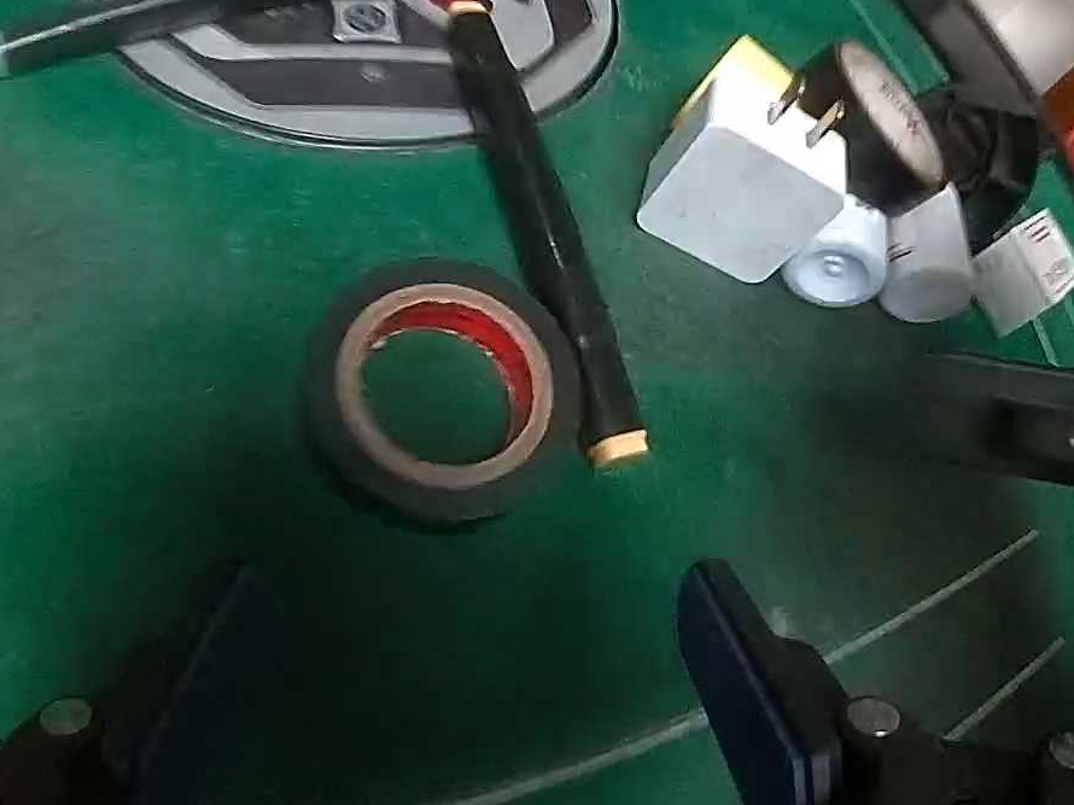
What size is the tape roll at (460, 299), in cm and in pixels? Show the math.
Actual span ≈ 5.7 cm
Edge pixels: (338, 301), (537, 476)
Apparent span = √((537 - 338)² + (476 - 301)²) = 265 px
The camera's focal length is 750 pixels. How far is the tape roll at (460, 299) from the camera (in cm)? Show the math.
Distance from the camera = focal length × actual span / apparent span = 750 × 5.7 / 265 = 16.1 cm
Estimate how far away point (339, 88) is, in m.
0.199
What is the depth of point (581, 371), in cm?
17.2
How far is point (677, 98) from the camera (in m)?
0.237
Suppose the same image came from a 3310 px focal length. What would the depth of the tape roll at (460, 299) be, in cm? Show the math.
Distance from the camera = focal length × actual span / apparent span = 3310 × 5.7 / 265 = 71.2 cm
